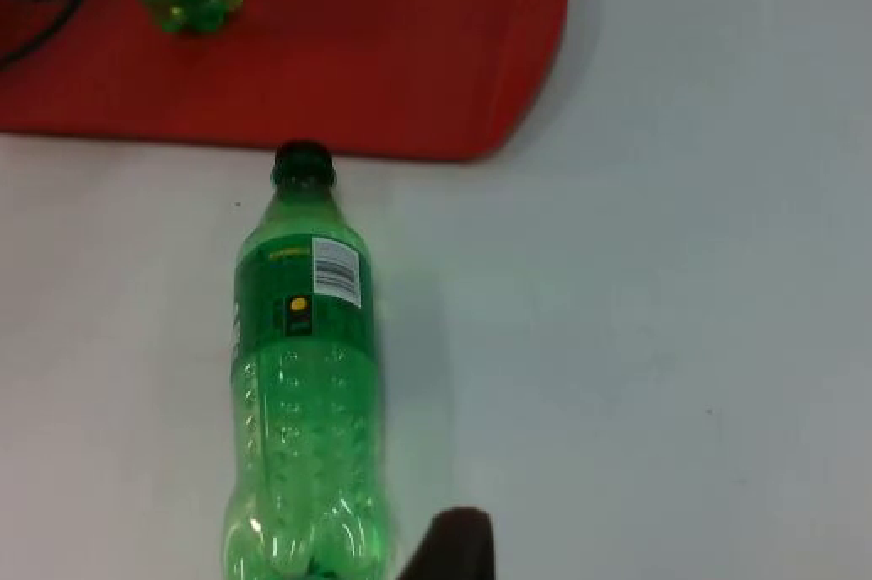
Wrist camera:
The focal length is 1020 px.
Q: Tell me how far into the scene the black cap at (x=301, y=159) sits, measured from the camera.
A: ~0.517 metres.
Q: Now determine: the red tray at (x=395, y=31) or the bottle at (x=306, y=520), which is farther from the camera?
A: The red tray.
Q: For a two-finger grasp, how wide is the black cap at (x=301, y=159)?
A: ~0.027 metres.
